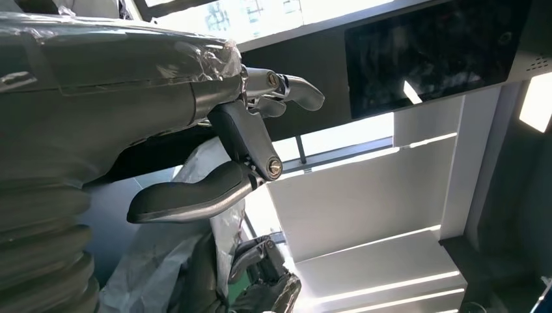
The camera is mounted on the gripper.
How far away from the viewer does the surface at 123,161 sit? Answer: roughly 0.43 meters
